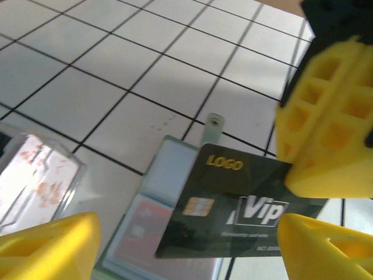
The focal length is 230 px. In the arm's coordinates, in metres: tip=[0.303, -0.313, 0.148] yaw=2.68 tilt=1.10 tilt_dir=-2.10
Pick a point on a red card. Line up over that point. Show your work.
Red card: at (137, 236)
Where the gripper would land: (189, 225)
Gap right in the picture: about -0.029 m
Gap up in the picture: about 0.026 m (measured in the arm's xy plane; from this camera angle, the point appears below the landing spot)
Picture right, in the arm's axes = (cos(yaw), sin(yaw)) = (cos(2.68), sin(2.68)) = (-0.895, 0.445)
Picture up, in the arm's axes = (-sin(yaw), cos(yaw)) = (-0.445, -0.895)
Move = gap right * picture right + gap up * picture up = -0.029 * (-0.895, 0.445) + 0.026 * (-0.445, -0.895) = (0.014, -0.036) m
Target = tip + move = (0.303, -0.313) + (0.014, -0.036) = (0.317, -0.349) m
Length of the move = sqrt(0.014^2 + (-0.036)^2) = 0.039 m
Already lined up (within 0.02 m)? 0.039 >= 0.02, so no
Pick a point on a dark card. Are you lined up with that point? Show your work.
Dark card: at (233, 216)
Where the gripper would land: (189, 225)
Gap right in the picture: about 0.020 m
Gap up in the picture: about 0.005 m
Picture right, in the arm's axes = (cos(yaw), sin(yaw)) = (cos(2.68), sin(2.68)) = (-0.895, 0.445)
Picture up, in the arm's axes = (-sin(yaw), cos(yaw)) = (-0.445, -0.895)
Move = gap right * picture right + gap up * picture up = 0.020 * (-0.895, 0.445) + 0.005 * (-0.445, -0.895) = (-0.020, 0.004) m
Target = tip + move = (0.303, -0.313) + (-0.020, 0.004) = (0.283, -0.309) m
Length of the move = sqrt((-0.020)^2 + 0.004^2) = 0.02040 m
Lined up (within 0.02 m)? 0.02040 >= 0.02, so no
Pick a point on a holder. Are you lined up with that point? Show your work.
Holder: at (166, 169)
Where the gripper would land: (189, 225)
Gap right in the picture: about -0.007 m
Gap up in the picture: about 0.090 m
Picture right, in the arm's axes = (cos(yaw), sin(yaw)) = (cos(2.68), sin(2.68)) = (-0.895, 0.445)
Picture up, in the arm's axes = (-sin(yaw), cos(yaw)) = (-0.445, -0.895)
Move = gap right * picture right + gap up * picture up = -0.007 * (-0.895, 0.445) + 0.090 * (-0.445, -0.895) = (-0.034, -0.084) m
Target = tip + move = (0.303, -0.313) + (-0.034, -0.084) = (0.269, -0.397) m
Length of the move = sqrt((-0.034)^2 + (-0.084)^2) = 0.091 m
Lined up (within 0.02 m)? 0.091 >= 0.02, so no
